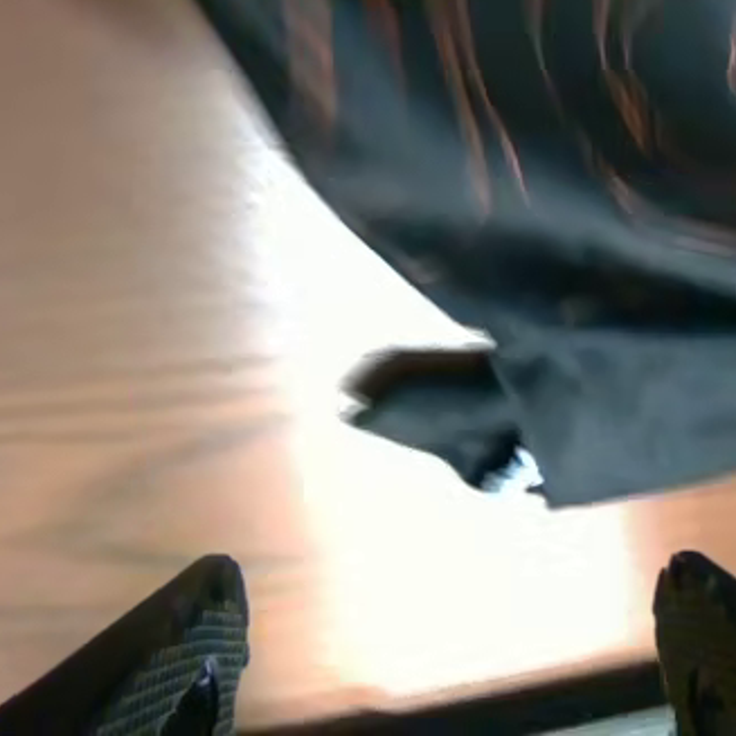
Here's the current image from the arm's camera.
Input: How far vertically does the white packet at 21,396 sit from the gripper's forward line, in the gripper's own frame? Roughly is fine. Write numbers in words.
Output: not in frame
Input: Sighting down the gripper, is the black jersey at 696,196 within 40 millimetres of that line? (yes/no)
Output: no
